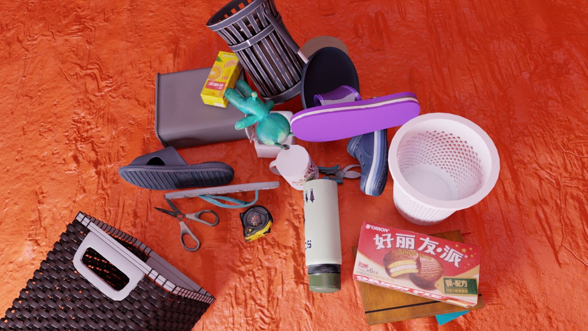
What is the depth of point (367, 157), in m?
0.916
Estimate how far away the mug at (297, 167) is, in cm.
94.8
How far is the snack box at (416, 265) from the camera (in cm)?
84.5
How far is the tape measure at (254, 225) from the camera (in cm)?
94.2
